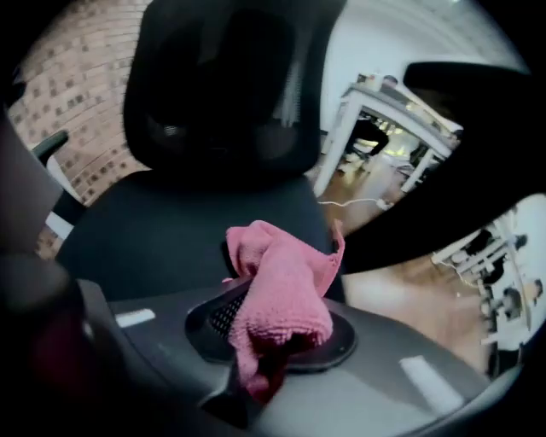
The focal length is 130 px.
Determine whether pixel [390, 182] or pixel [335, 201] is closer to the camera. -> It looks like pixel [335, 201] is nearer.
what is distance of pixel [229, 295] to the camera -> Its depth is about 6.8 centimeters.
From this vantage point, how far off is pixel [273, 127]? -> It's about 19.5 centimeters away.
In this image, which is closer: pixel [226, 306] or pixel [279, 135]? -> Looks like pixel [226, 306].
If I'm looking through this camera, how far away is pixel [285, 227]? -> Roughly 17.5 centimeters.
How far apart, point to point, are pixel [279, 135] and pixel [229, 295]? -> Close to 23.6 centimeters.
